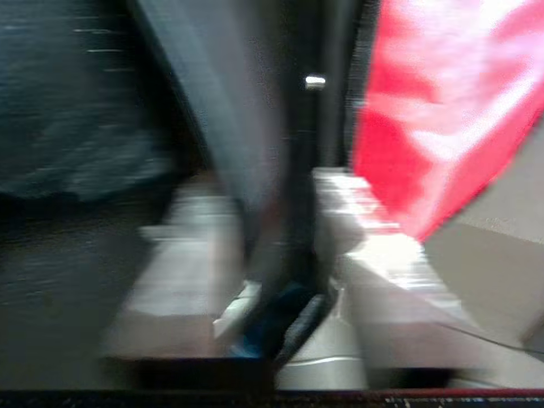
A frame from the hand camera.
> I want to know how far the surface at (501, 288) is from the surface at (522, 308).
3.1cm
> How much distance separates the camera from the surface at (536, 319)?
43.2cm
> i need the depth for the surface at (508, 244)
39.8cm
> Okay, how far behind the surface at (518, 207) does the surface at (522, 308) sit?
7.2cm
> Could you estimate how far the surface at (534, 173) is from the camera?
33.6cm
